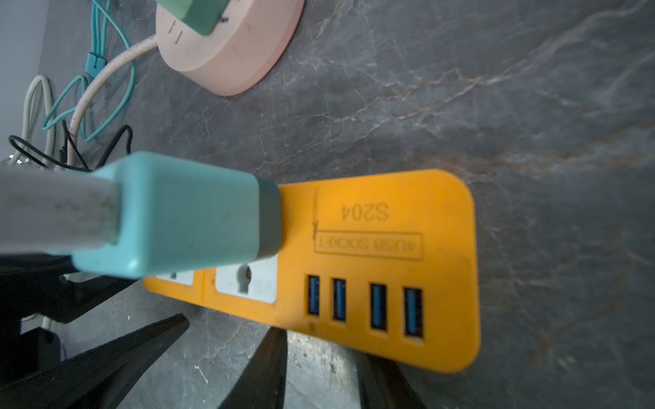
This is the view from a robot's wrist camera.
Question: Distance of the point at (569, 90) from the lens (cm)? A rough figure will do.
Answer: Around 7 centimetres

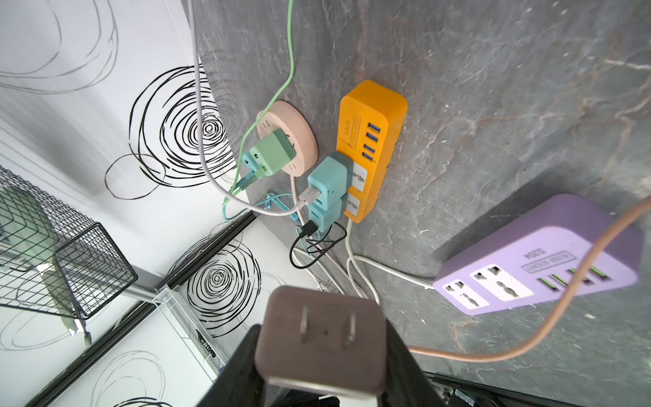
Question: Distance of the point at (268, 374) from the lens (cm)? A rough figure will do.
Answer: Around 7 centimetres

